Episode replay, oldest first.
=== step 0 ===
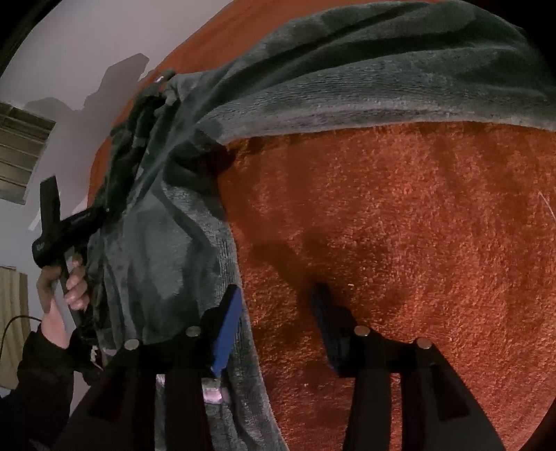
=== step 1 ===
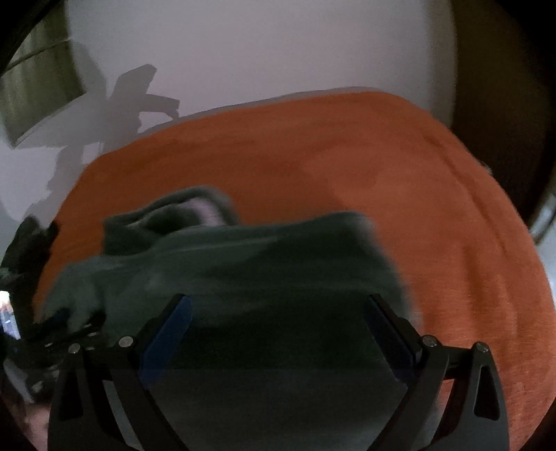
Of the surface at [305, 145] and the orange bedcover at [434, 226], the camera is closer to the orange bedcover at [434, 226].
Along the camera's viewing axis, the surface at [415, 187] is 0.267 m out.
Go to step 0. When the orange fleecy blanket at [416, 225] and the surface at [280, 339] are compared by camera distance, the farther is the surface at [280, 339].
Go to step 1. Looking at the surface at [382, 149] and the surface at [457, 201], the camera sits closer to the surface at [457, 201].
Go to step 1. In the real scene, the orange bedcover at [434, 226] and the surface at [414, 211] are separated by 0.035 m, point to point.
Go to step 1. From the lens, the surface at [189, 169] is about 0.389 m away.
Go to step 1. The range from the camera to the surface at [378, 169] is 0.306 m.
